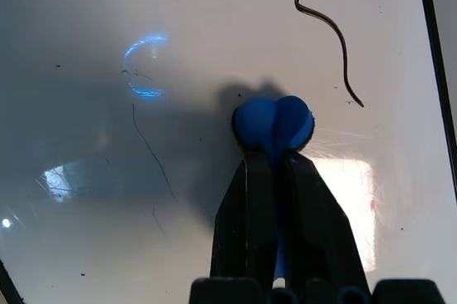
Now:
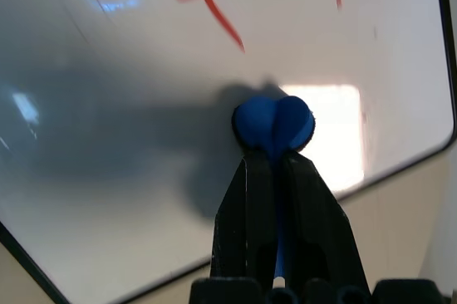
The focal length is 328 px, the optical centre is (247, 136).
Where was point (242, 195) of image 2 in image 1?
on the gripper
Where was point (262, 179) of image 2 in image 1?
on the gripper
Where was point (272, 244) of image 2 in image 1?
on the gripper
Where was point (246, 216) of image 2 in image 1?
on the gripper
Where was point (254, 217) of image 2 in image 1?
on the gripper
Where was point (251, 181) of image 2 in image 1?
on the gripper
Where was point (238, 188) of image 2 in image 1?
on the gripper
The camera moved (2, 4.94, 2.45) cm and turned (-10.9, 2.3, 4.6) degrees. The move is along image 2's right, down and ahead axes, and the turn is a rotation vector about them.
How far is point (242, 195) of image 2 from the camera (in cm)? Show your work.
Match in image 1: it moves with the camera, so can't triangulate
Estimated depth ≈ 9.5 cm
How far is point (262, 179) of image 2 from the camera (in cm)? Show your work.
Match in image 1: it moves with the camera, so can't triangulate
Estimated depth ≈ 9.8 cm
